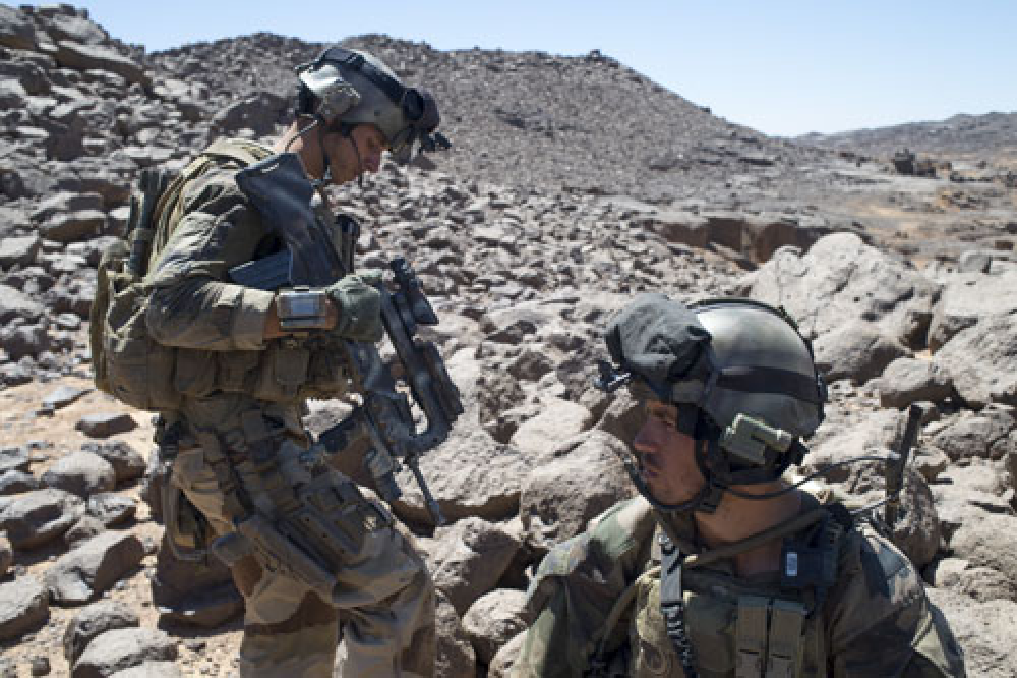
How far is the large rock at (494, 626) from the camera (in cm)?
348.2
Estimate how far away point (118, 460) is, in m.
5.461
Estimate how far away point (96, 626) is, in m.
3.801
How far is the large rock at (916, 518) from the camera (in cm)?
341.3
